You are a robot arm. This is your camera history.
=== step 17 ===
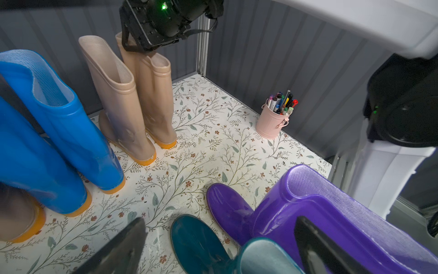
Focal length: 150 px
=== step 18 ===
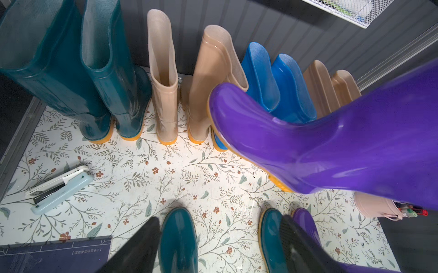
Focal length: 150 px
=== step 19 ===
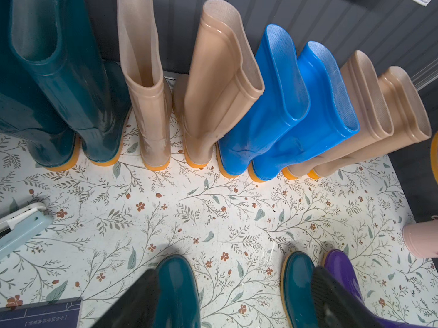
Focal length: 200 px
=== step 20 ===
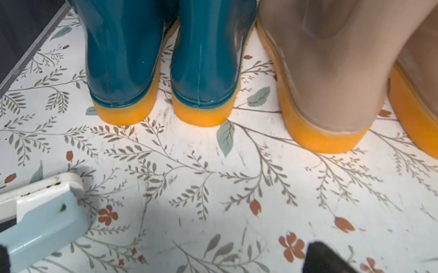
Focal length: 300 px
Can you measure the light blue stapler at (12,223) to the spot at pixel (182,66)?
~6.0 inches

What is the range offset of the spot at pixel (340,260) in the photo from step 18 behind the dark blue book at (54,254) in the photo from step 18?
~7.2 inches

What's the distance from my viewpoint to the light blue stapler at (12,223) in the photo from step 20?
~7.2 inches

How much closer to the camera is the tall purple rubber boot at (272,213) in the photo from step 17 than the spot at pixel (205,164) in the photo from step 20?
1.7 inches

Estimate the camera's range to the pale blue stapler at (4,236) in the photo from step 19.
~12.5 inches

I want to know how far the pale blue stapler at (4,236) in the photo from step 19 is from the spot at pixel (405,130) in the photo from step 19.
~25.6 inches

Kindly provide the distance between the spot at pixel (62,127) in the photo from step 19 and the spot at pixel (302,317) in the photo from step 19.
~20.1 inches

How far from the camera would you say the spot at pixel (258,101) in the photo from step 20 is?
~11.4 inches

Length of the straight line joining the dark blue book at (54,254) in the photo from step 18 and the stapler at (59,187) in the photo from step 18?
~4.7 inches

